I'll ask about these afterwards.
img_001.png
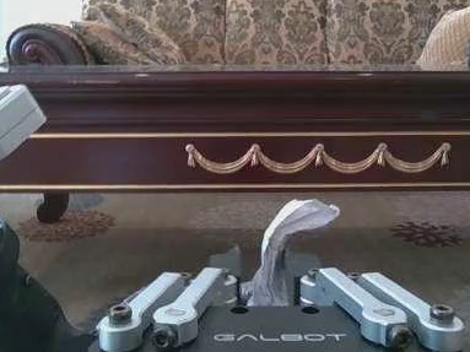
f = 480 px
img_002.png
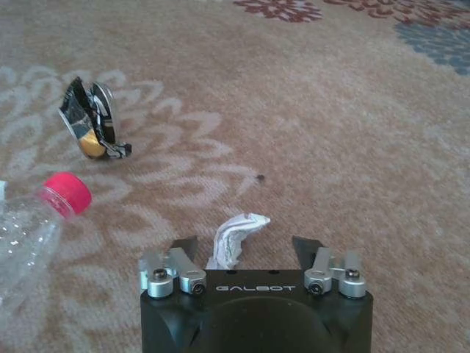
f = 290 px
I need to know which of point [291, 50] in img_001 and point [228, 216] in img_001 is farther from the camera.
point [291, 50] in img_001
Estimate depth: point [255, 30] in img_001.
2.4 metres
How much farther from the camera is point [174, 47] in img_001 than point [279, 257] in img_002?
1.9 metres
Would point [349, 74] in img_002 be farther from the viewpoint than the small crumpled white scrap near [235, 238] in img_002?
yep
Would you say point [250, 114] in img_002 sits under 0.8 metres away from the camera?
yep
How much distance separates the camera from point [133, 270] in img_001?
1.2 metres
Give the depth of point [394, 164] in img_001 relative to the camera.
0.8 metres
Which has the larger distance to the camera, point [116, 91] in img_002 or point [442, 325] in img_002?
point [116, 91] in img_002
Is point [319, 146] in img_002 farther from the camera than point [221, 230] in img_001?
nope
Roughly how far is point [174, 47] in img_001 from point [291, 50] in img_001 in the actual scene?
0.7 metres
